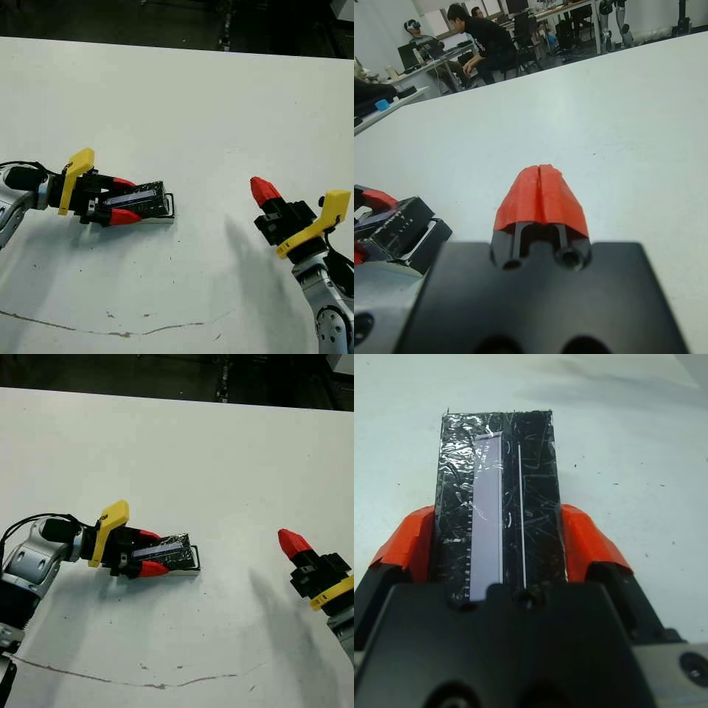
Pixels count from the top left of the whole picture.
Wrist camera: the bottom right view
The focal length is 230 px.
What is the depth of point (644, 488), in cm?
18.1
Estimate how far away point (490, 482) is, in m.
0.118
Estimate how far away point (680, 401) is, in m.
0.256
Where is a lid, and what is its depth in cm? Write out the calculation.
Position in the image: (496, 494)
Endpoints: (435, 509), (560, 505)
Span in the image = √((560 - 435)² + (509 - 505)²) = 125 px
Physical span ≈ 6.2 cm
Distance = focal length · physical span / span in the image = 230 · 6.2 / 125 = 11.4 cm
